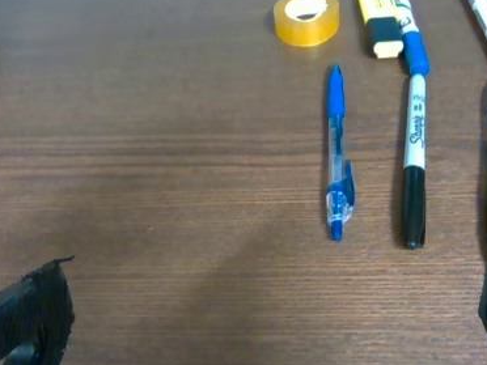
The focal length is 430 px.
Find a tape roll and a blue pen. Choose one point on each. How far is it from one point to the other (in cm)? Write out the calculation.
Tape roll: at (305, 11), depth ≈ 35.4 cm
Blue pen: at (341, 185), depth ≈ 24.7 cm
Gap in the image plane ≈ 13.2 cm
Depth gap = 35.4 − 24.7 = 10.7 cm
Straight-line distance = √(gap in the image plane² + depth gap²) = √(13.2² + 10.7²) = 17.0 cm
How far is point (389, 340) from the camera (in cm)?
19.8
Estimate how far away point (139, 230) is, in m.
0.25
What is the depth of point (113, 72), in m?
0.35
